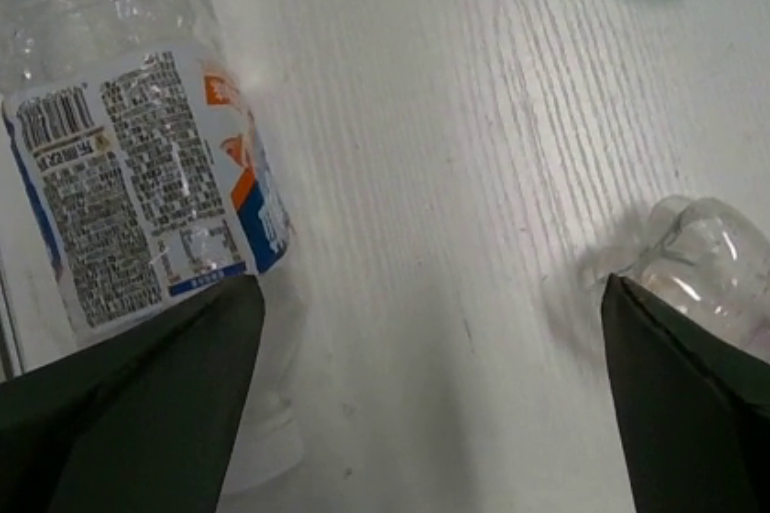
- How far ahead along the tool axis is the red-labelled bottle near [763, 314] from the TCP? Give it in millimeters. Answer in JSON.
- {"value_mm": 30}
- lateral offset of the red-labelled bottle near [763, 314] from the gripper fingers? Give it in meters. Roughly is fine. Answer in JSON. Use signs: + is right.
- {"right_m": 0.10}
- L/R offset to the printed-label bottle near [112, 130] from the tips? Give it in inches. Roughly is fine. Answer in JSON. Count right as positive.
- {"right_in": -4}
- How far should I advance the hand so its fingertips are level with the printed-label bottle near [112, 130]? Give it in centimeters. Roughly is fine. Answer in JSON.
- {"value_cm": 6}
